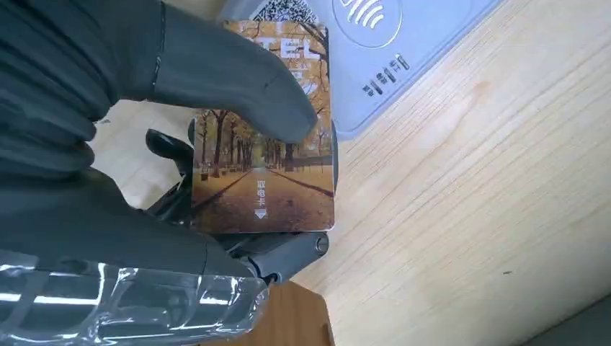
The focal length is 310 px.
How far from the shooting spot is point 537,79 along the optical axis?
0.180 metres

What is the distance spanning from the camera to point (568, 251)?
28.1cm

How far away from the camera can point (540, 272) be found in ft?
0.961

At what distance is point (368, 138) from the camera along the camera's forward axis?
0.623 ft

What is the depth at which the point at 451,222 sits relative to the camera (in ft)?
0.787

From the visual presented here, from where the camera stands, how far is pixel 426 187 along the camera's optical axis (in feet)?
0.714

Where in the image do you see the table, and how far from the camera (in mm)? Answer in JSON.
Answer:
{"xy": [490, 187], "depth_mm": 223}

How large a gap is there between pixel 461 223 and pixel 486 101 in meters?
0.100

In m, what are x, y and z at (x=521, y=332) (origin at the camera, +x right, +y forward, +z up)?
(0.228, 0.326, -0.167)

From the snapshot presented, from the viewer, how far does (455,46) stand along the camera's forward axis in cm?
16.3

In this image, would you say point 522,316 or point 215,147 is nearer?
point 215,147

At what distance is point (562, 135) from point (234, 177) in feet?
0.714

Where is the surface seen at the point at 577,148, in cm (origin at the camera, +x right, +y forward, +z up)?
(18.8, 21.3, 1.8)

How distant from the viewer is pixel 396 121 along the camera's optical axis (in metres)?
0.185

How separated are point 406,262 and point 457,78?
6.11 inches

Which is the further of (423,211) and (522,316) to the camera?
(522,316)

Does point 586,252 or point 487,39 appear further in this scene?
point 586,252

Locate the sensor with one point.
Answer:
(375, 43)

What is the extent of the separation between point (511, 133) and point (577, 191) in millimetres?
94
